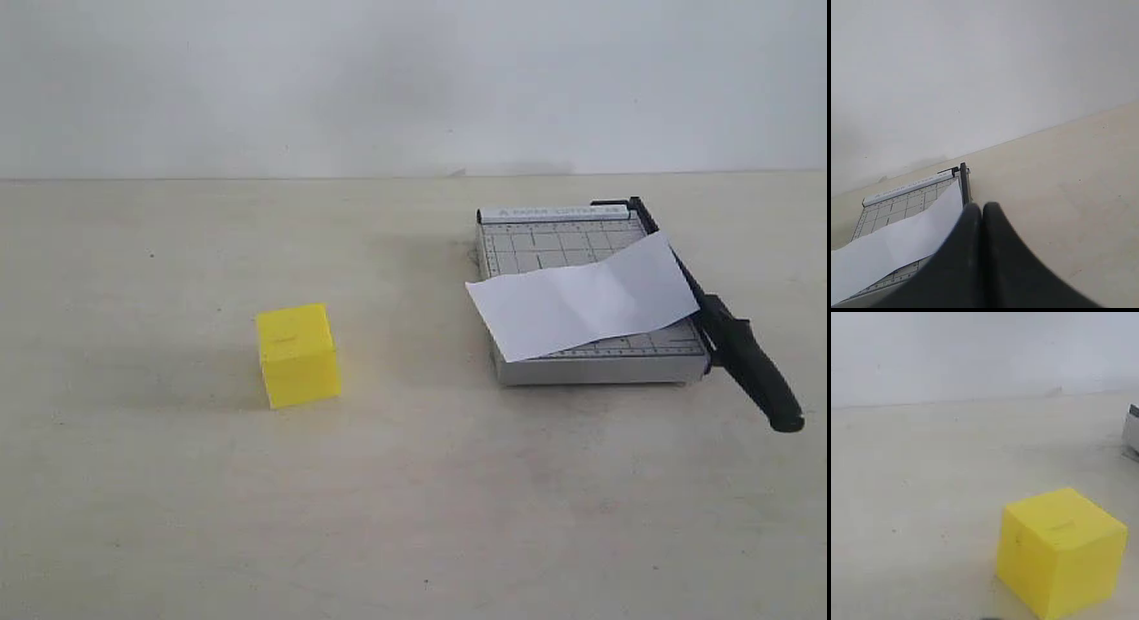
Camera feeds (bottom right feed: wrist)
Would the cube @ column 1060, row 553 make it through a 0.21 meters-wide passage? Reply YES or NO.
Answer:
YES
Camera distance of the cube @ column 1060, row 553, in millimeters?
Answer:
356
